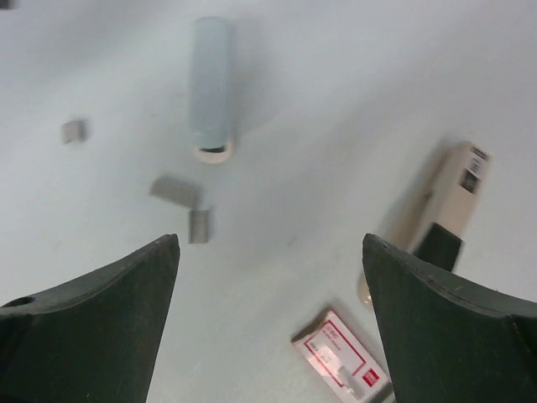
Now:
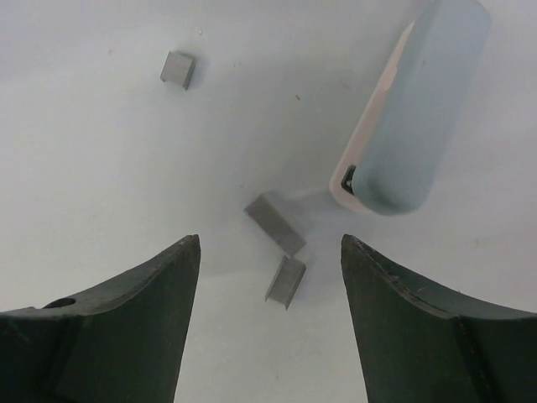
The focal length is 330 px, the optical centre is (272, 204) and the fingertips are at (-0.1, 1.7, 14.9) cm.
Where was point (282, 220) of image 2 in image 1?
[179, 190]
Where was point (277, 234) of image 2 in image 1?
[180, 199]
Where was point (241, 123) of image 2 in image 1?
[127, 145]
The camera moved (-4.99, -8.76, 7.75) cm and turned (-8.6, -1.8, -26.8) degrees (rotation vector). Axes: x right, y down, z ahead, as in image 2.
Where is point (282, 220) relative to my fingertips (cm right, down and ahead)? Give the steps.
In image 1: (179, 190)
Lens distortion: small
With the camera's turn undone = (179, 190) rotated by (8.6, 1.8, 26.8) degrees = (215, 103)
Parallax in y = 103 - 220 = -117 px
Pixels from centre = 103 - 204 = -101 px
Depth = (focal length * move down - pixels from centre * move ahead) / parallax = (330 * (-8.76) - (-101) * 7.75) / (-117) = (-2890.8 - (-782.75)) / (-117) = -2108.05 / (-117) = 18.0 cm
Right of the camera = (x - centre x) * depth / focal length = (282 - 272) * 18.0 / 330 = 0.5 cm
Down from the camera = (y - centre y) * depth / focal length = (220 - 204) * 18.0 / 330 = 0.9 cm
Offset = (right, down, depth) - fingertips = (0.5, 0.9, 18.0) - (-0.1, 1.7, 14.9) = (0.6, -0.8, 3.1) cm
Between the fingers? no
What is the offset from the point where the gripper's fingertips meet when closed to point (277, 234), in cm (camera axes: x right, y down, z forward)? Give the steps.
In image 1: (180, 199)
Lens distortion: small
With the camera's turn undone = (180, 199) rotated by (8.6, 1.8, 26.8) degrees = (213, 111)
Parallax in y = 111 - 234 = -123 px
Pixels from centre = 111 - 204 = -93 px
Depth = (focal length * move down - pixels from centre * move ahead) / parallax = (330 * (-8.76) - (-93) * 7.75) / (-123) = (-2890.8 - (-720.75)) / (-123) = -2170.05 / (-123) = 17.6 cm
Right of the camera = (x - centre x) * depth / focal length = (277 - 272) * 17.6 / 330 = 0.3 cm
Down from the camera = (y - centre y) * depth / focal length = (234 - 204) * 17.6 / 330 = 1.6 cm
Offset = (right, down, depth) - fingertips = (0.3, 1.6, 17.6) - (-0.1, 1.7, 14.9) = (0.4, -0.1, 2.7) cm
Between the fingers? no
